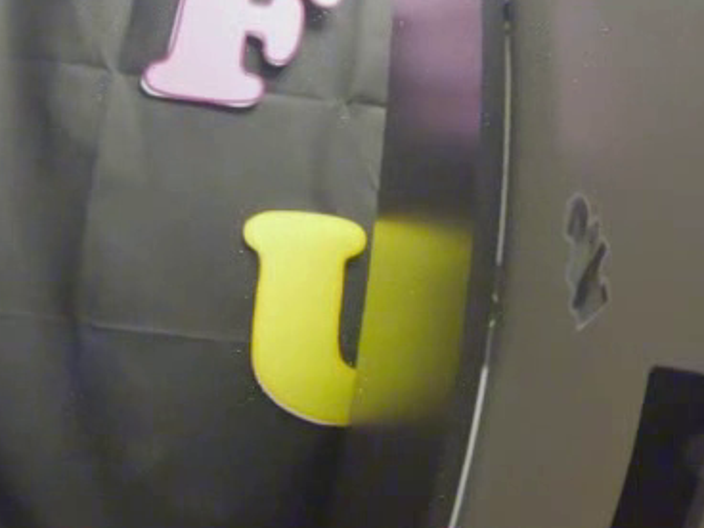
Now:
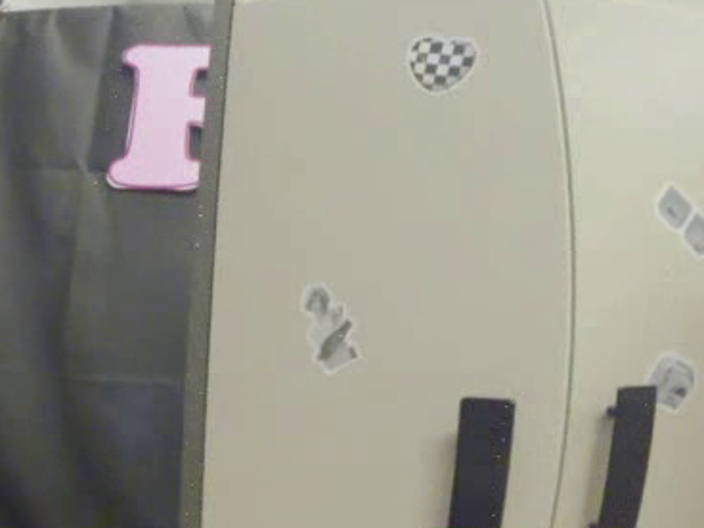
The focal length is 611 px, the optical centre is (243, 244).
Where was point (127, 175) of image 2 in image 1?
[167, 82]
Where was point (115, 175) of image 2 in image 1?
[153, 80]
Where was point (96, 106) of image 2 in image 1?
[132, 2]
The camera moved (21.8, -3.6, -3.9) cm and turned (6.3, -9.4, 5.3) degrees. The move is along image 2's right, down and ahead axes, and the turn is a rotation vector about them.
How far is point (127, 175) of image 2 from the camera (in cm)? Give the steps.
In image 1: (167, 82)
Lens distortion: too large to triangulate
Depth ≈ 97.3 cm
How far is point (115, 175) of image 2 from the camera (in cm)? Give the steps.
In image 1: (153, 80)
Lens distortion: too large to triangulate
Depth ≈ 97.6 cm
